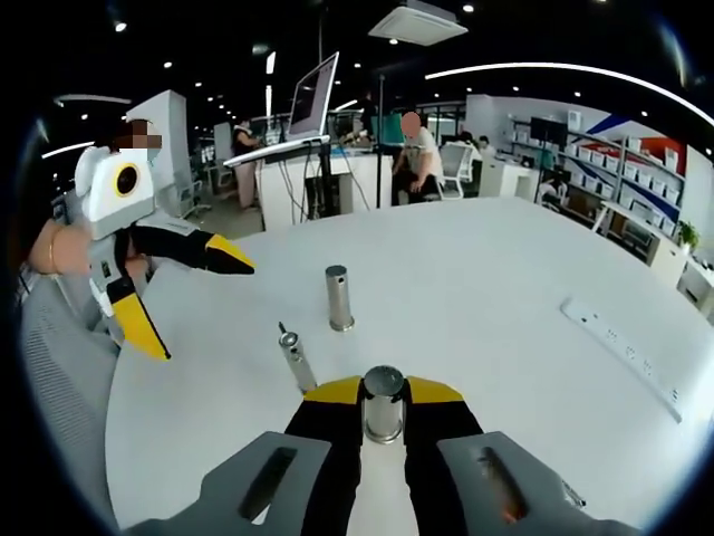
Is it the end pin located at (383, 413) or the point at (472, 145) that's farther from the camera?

The point at (472, 145)

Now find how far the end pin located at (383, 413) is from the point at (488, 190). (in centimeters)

352cm

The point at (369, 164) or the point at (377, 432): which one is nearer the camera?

The point at (377, 432)

